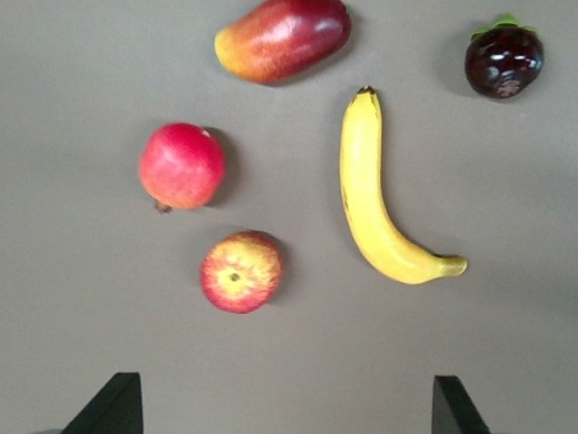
If the picture were rotated 90 degrees to the left, would the banana sit below or above the apple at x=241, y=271? -> above
In this frame rotated by 180 degrees, is the apple to the right or left of the banana? -> right
